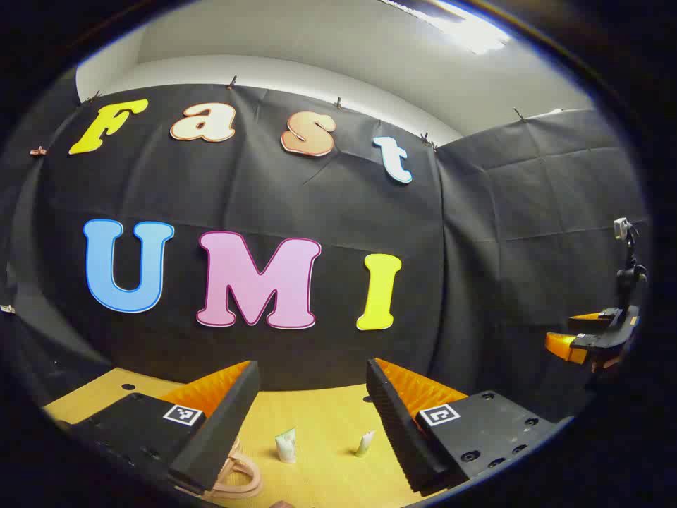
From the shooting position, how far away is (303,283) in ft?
2.270

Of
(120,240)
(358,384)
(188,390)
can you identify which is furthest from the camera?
(358,384)

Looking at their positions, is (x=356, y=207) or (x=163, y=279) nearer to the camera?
(x=163, y=279)

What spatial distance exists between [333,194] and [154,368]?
978 millimetres

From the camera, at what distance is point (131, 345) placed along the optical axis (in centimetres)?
47.7

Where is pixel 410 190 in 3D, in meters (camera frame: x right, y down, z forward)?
(0.333, -0.323, 0.955)

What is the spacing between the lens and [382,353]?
0.806 metres

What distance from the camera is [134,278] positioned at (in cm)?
50.7

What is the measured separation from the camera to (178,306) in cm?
55.0

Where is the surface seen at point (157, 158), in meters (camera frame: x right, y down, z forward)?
(-0.644, -0.408, 0.553)

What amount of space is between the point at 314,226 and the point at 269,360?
1.764 feet

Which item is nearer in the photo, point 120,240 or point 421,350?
point 120,240

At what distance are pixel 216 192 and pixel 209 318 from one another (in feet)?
1.482

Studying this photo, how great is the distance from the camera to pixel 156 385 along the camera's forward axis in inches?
17.48

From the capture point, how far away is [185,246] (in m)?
0.573

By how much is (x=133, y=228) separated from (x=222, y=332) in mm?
508

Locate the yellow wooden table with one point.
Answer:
[325, 413]

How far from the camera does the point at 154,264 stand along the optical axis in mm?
531
